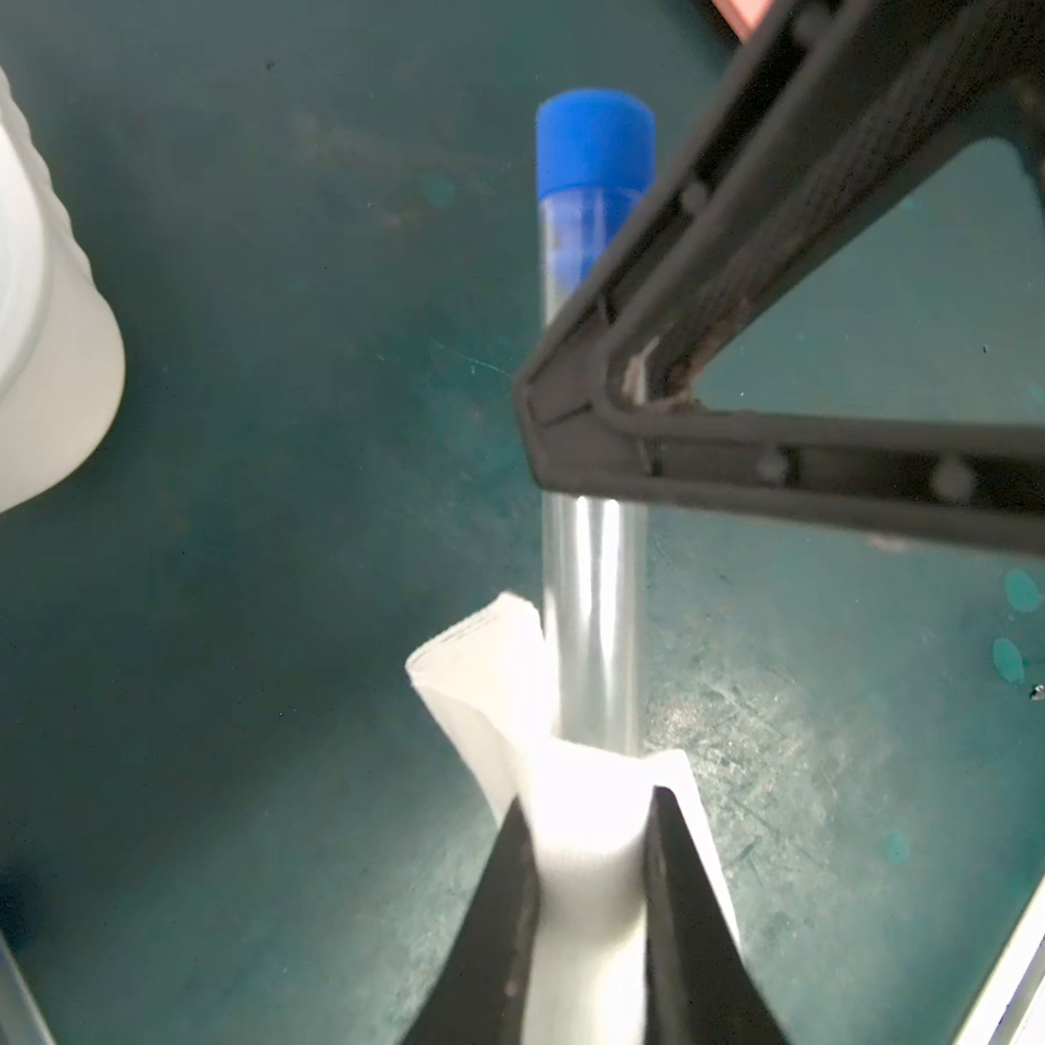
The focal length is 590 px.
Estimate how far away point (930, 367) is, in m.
0.257
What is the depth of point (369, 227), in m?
0.210
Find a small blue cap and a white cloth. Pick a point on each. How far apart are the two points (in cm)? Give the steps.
Small blue cap: at (590, 124), depth ~ 7.3 cm
White cloth: at (603, 955), depth ~ 8.3 cm
Gap across the image ~ 10.4 cm
Depth gap = 8.3 - 7.3 = 1.0 cm
Straight-line distance = sqrt(gap across the image**2 + depth gap**2) = sqrt(10.4**2 + 1.0**2) = 10.4 cm
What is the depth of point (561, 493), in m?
0.077
